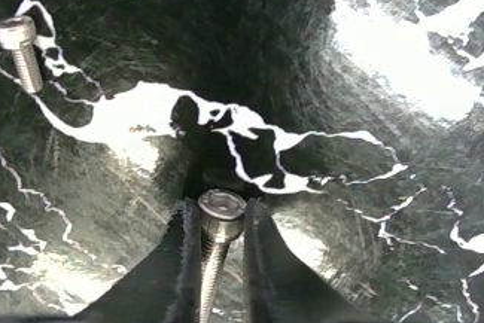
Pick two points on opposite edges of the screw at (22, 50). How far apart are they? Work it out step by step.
Physical span: about 1.8 cm
Opposite edges: (11, 18), (36, 91)
Span in pixels = sqrt((36 - 11)^2 + (91 - 18)^2) = 77 px
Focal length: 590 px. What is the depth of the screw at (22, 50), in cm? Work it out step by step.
Distance = focal length * physical span / span in pixels = 590 * 1.8 / 77 = 13.8 cm
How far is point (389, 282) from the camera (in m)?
0.160
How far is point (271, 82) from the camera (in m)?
0.137
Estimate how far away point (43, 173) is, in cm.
14.9
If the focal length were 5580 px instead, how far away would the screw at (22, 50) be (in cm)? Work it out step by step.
Distance = focal length * physical span / span in pixels = 5580 * 1.8 / 77 = 130.4 cm
